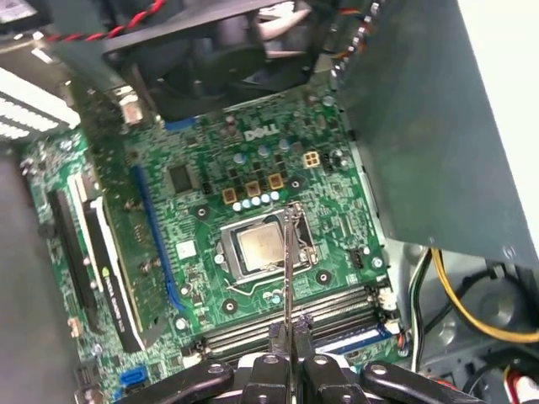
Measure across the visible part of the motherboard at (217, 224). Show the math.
Actual size ~ 24.6 cm
Endpoints: (50, 249), (367, 203)
Size in the image = sqrt((367 - 50)**2 + (249 - 203)**2) = 320 px
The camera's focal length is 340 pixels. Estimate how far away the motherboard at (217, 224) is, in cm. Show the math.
Distance from the camera = focal length * actual size / size in the image = 340 * 24.6 / 320 = 26.1 cm
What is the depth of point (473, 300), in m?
0.273
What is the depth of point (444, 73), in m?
0.141
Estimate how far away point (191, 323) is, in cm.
25.3
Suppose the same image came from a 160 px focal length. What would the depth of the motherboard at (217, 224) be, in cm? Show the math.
Distance from the camera = focal length * actual size / size in the image = 160 * 24.6 / 320 = 12.3 cm
